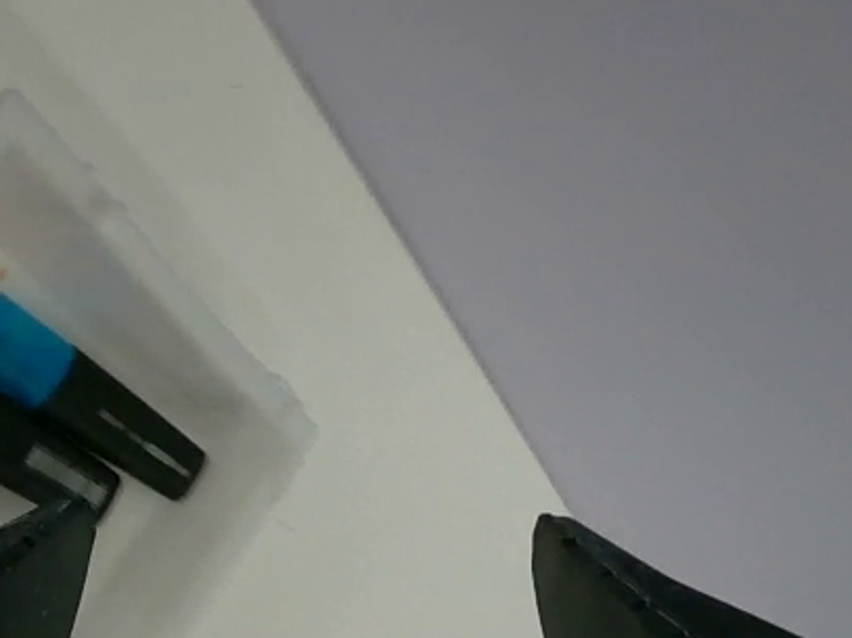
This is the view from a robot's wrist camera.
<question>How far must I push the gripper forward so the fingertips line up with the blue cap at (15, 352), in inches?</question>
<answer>4.4 inches</answer>
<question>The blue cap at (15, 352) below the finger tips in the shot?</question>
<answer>No</answer>
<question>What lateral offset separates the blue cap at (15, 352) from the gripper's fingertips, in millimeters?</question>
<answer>Left by 103 millimeters</answer>
